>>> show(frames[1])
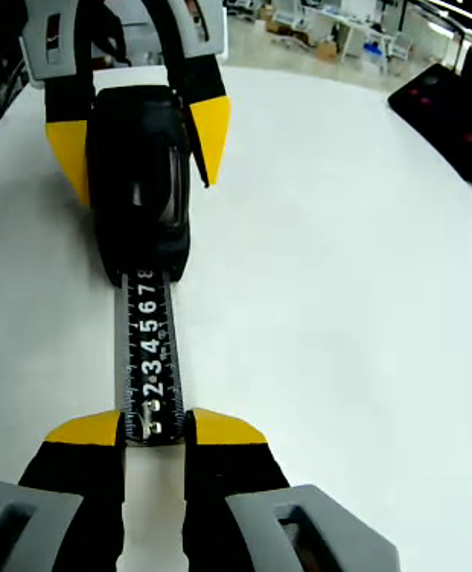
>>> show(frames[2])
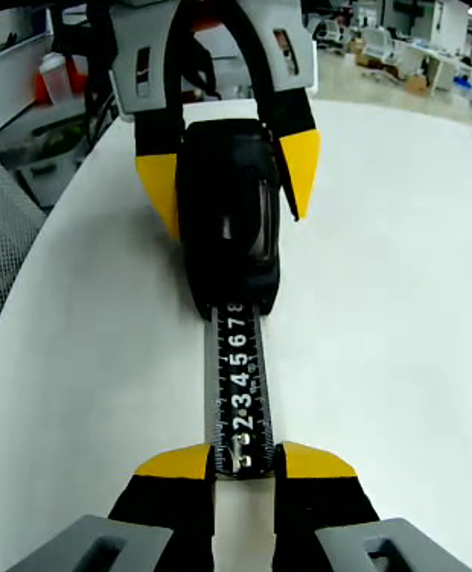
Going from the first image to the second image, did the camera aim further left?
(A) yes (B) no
A
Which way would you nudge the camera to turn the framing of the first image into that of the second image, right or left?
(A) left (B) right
A
